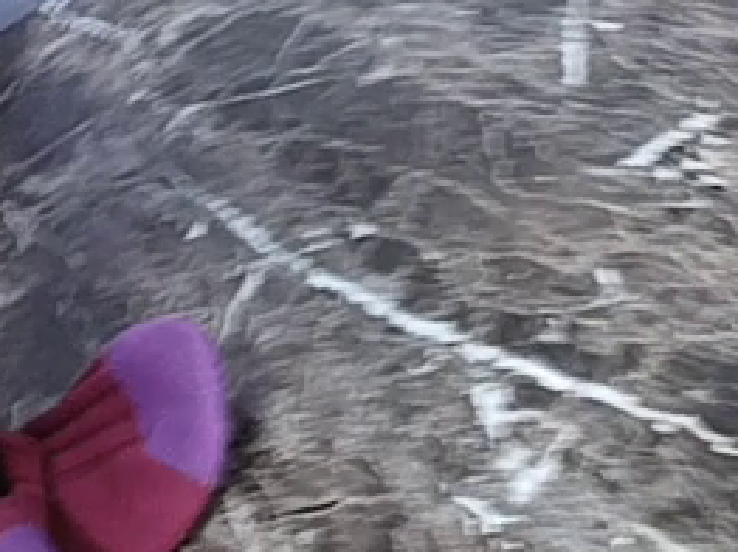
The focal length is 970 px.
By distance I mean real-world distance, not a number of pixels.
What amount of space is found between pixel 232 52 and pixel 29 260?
5.88 inches

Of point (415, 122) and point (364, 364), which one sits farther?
point (415, 122)

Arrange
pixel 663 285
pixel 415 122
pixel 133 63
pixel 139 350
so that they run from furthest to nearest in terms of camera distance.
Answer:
pixel 133 63 → pixel 415 122 → pixel 139 350 → pixel 663 285

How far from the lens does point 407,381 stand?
293 millimetres

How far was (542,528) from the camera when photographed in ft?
0.80

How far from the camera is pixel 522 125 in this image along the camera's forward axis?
0.36 m

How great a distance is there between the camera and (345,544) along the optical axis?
26.1 centimetres

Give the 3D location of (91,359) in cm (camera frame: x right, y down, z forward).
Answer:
(-10.1, 3.2, 34.3)

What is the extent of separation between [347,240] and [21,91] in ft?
0.89

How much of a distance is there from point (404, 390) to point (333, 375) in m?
0.03

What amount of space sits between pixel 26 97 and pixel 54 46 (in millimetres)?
51

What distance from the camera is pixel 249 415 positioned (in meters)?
0.30

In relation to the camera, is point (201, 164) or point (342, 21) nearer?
point (201, 164)

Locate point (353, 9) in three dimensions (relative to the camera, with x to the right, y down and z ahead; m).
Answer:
(-0.008, -0.130, 0.461)

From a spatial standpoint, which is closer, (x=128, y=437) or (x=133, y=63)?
(x=128, y=437)

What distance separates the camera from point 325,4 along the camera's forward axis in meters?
0.47

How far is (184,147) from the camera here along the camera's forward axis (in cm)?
42.1

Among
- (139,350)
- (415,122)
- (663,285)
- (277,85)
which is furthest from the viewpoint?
(277,85)

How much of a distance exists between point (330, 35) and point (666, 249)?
0.22m

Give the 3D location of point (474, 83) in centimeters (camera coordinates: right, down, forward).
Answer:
(4.3, -7.9, 38.7)

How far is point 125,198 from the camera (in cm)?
40.7

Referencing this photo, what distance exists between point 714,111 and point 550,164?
63 millimetres

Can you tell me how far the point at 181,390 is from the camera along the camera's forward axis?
0.972ft
